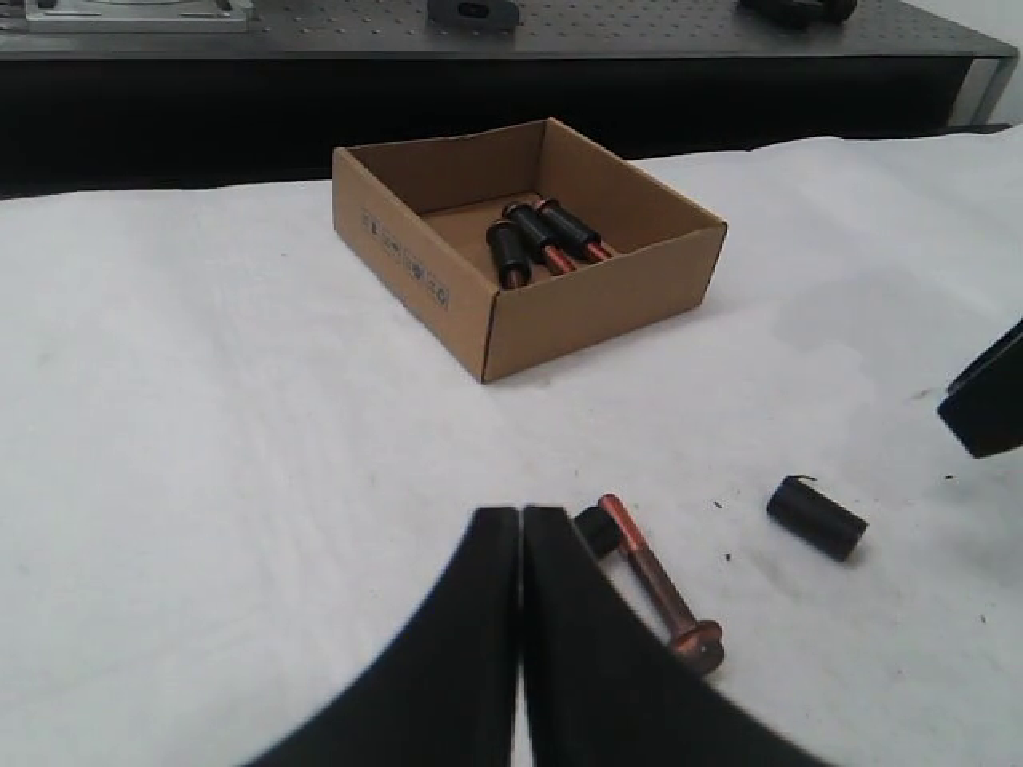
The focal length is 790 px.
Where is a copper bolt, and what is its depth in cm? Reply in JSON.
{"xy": [694, 639], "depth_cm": 24.8}
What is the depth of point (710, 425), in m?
0.346
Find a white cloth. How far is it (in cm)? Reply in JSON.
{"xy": [250, 456], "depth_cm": 29.5}
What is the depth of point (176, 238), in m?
0.401
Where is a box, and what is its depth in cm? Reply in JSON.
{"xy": [537, 160], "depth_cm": 48.7}
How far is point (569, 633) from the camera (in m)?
0.081
